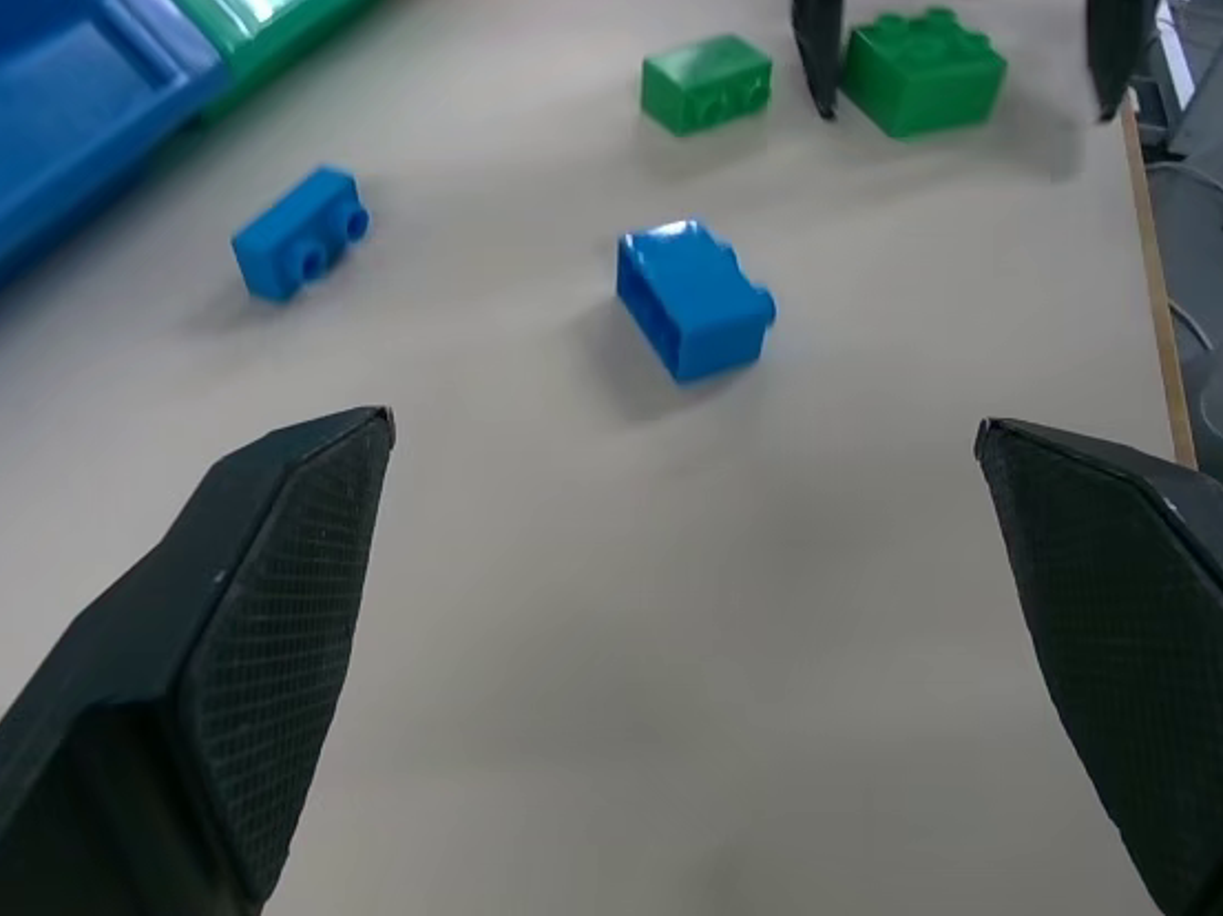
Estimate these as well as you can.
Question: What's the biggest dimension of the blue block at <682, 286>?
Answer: About 0.036 m, I think.

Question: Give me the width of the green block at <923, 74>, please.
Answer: That'd be about 0.044 m.

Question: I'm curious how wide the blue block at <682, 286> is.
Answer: Looks like 0.025 m.

